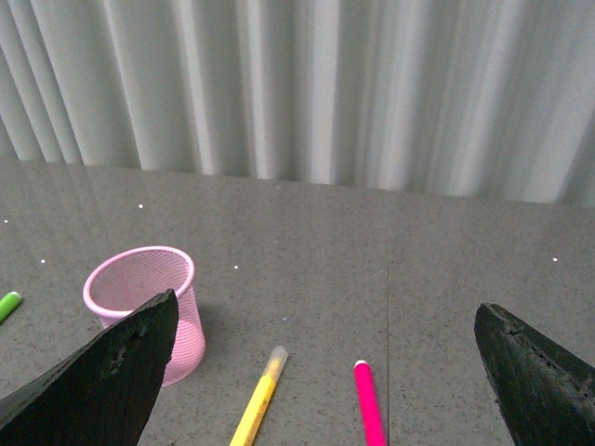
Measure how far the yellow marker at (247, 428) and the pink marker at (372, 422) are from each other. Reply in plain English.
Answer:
The direct distance between the yellow marker at (247, 428) and the pink marker at (372, 422) works out to 9.7 cm.
